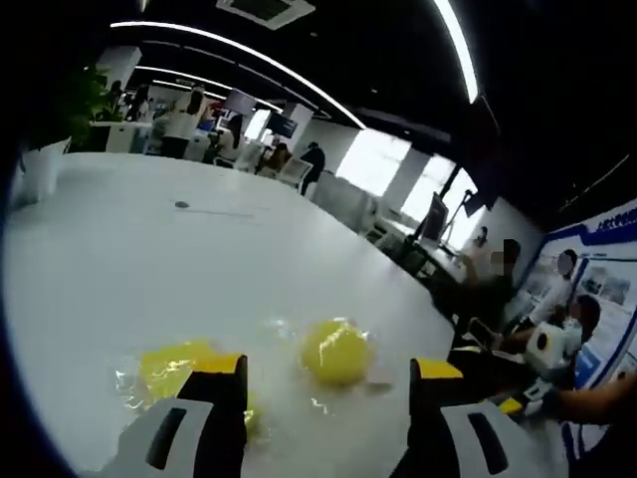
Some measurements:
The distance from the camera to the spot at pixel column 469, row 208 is 1.45m.
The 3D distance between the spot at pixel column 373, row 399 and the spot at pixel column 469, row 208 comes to 1.78m.
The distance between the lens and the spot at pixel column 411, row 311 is 0.50m.
